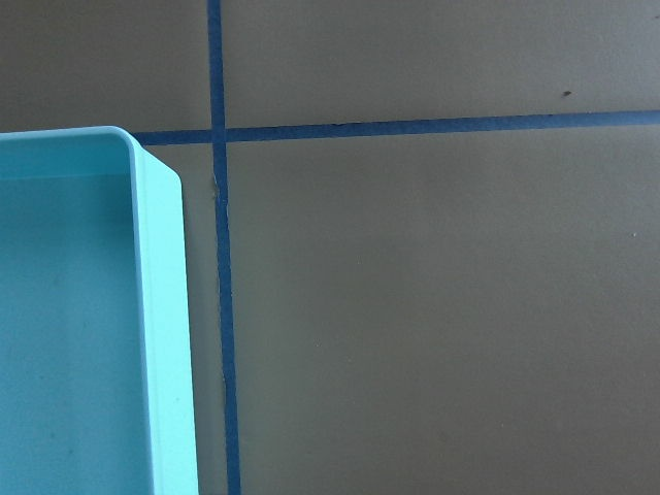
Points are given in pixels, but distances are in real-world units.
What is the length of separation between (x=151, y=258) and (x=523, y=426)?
0.299m

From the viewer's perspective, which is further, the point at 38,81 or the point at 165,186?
the point at 38,81

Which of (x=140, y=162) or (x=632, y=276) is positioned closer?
(x=140, y=162)

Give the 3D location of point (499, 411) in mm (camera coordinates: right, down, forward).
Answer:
(129, 128, 366)

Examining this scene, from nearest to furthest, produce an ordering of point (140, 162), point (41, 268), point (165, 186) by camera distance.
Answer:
point (140, 162) < point (165, 186) < point (41, 268)

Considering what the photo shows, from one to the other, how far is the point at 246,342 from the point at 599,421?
0.278 m

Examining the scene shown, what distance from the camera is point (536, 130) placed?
0.361m

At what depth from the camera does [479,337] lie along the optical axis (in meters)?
0.365

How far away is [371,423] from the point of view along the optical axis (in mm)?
367

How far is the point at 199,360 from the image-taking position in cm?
36.6

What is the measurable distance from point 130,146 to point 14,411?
0.245 meters

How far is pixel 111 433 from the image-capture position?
35.8 cm

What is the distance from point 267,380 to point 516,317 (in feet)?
0.644

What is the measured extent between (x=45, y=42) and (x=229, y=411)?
0.315 meters

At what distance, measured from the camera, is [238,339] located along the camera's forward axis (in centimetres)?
36.6

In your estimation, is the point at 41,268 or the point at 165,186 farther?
the point at 41,268

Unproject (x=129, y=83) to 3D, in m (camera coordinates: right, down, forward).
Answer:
(-0.153, -0.124, 0.361)

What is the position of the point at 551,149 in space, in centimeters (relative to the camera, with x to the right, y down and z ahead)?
(16.7, -7.4, 36.1)

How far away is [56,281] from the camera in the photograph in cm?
35.6

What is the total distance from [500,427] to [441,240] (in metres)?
0.151

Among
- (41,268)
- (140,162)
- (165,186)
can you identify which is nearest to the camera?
(140,162)

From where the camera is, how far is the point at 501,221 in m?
0.363

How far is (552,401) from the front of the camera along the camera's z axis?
366mm
